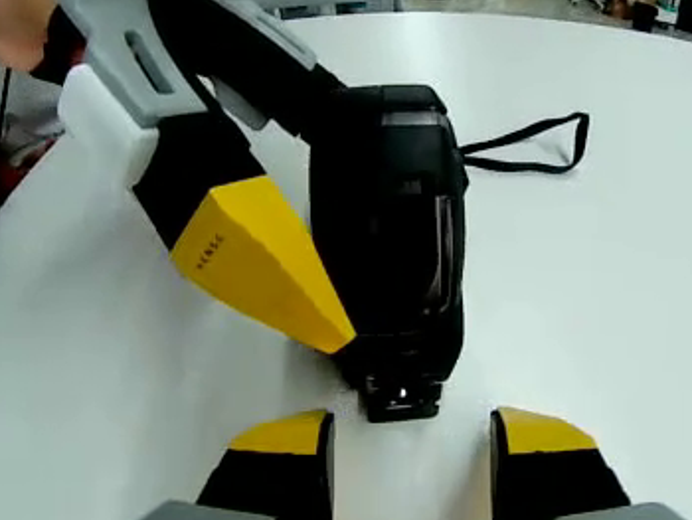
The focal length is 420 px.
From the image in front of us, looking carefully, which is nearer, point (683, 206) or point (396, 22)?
point (683, 206)

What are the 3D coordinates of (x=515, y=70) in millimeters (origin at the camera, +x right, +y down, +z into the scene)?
(152, -175, 333)

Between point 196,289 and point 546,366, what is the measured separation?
0.505 feet

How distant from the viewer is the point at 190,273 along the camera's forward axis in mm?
98

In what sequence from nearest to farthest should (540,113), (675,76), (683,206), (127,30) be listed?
1. (127,30)
2. (683,206)
3. (540,113)
4. (675,76)

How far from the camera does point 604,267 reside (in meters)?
0.169

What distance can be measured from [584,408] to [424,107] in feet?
0.389

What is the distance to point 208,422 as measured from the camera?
5.62 inches

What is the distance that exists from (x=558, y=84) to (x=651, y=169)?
13.6cm

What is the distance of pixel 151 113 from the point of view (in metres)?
0.083

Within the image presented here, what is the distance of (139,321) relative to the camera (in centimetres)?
17.8

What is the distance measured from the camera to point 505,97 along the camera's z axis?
0.961ft

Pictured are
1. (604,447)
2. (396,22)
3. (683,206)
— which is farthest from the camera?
(396,22)

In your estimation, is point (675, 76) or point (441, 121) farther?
point (675, 76)

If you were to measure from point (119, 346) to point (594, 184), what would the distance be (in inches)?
10.46

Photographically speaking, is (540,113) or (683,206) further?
(540,113)

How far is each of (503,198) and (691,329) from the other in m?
0.120

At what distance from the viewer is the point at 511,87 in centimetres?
30.7

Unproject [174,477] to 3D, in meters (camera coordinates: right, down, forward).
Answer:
(-0.064, 0.078, 0.127)

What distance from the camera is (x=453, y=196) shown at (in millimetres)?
106

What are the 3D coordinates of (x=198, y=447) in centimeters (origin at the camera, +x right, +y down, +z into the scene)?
(-5.6, 6.9, 13.5)

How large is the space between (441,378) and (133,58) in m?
0.131

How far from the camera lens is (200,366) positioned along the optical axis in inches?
6.28
